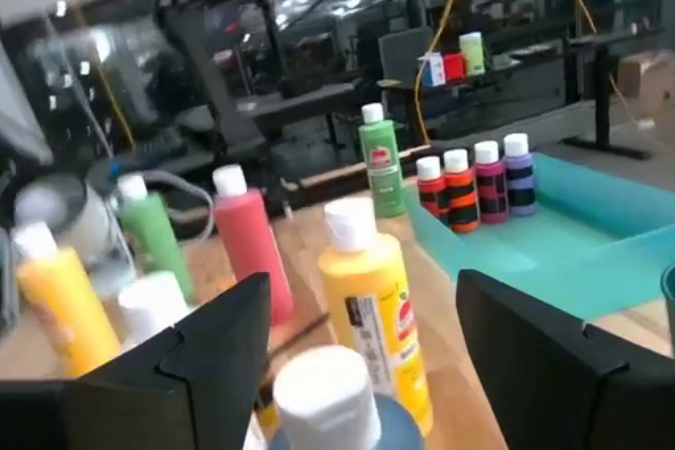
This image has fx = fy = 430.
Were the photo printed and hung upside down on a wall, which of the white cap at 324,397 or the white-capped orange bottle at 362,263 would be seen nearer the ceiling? the white cap
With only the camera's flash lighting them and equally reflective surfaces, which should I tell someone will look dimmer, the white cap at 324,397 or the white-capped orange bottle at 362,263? the white-capped orange bottle
